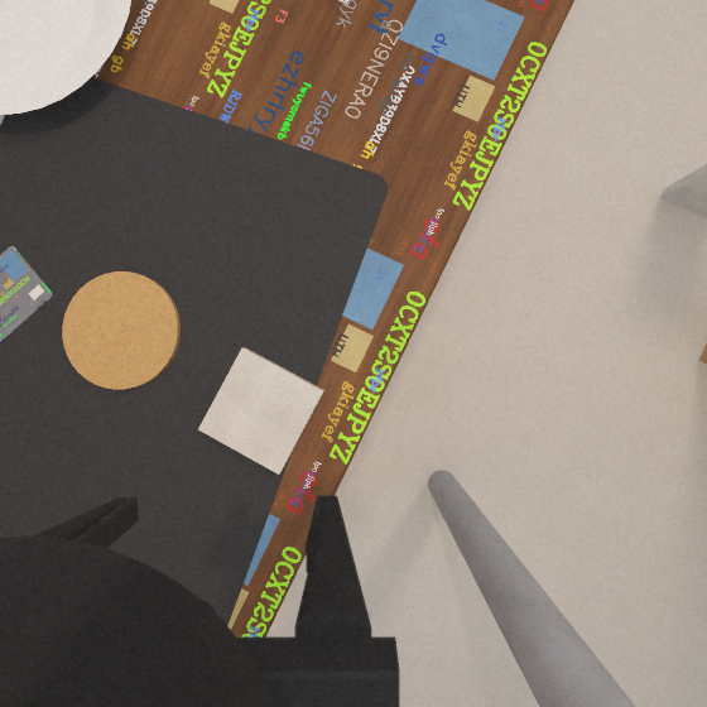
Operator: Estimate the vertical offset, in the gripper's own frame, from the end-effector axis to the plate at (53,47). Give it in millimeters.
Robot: up by 273 mm
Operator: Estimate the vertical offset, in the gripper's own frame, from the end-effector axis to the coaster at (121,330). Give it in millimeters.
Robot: up by 49 mm
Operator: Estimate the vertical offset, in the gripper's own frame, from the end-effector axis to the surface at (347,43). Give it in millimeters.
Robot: up by 274 mm
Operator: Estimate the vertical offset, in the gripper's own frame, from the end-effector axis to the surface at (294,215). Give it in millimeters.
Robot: up by 137 mm
